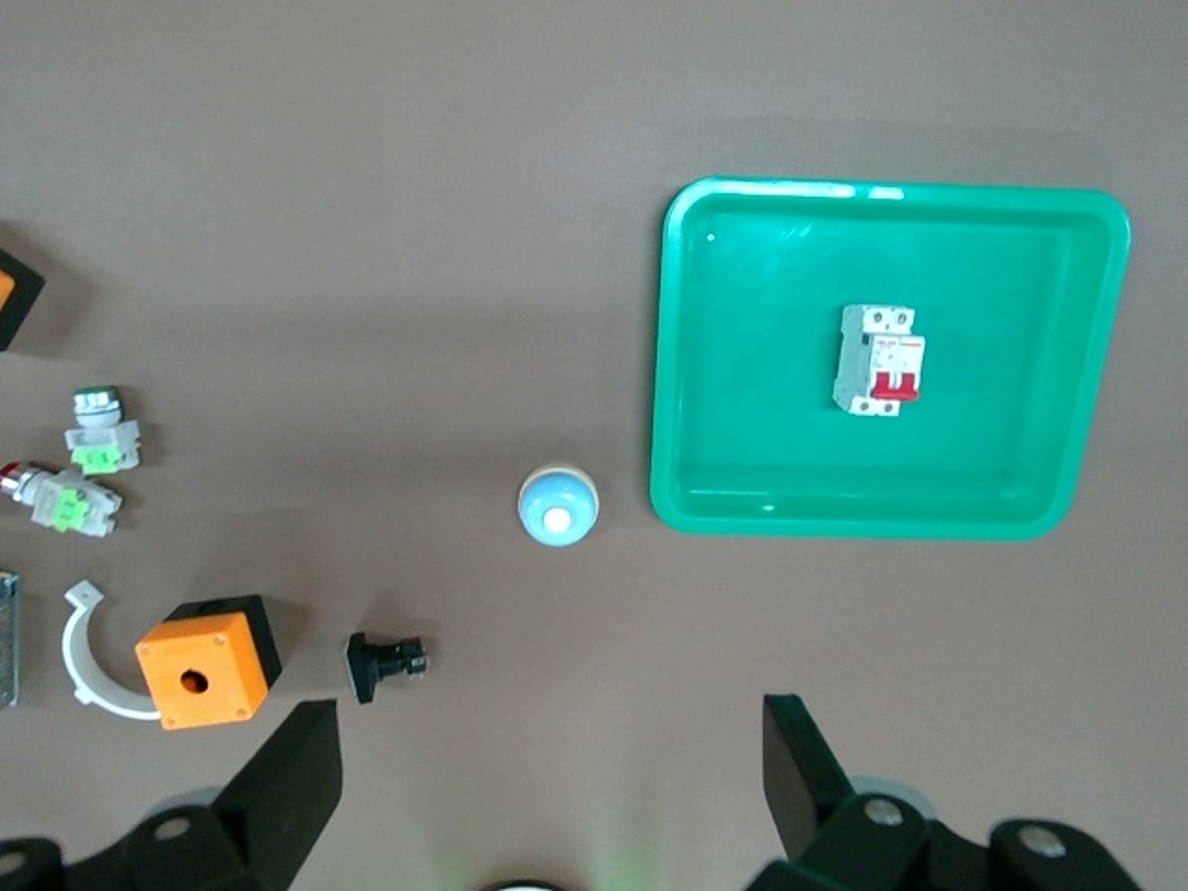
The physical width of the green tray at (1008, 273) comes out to 33.4 centimeters.
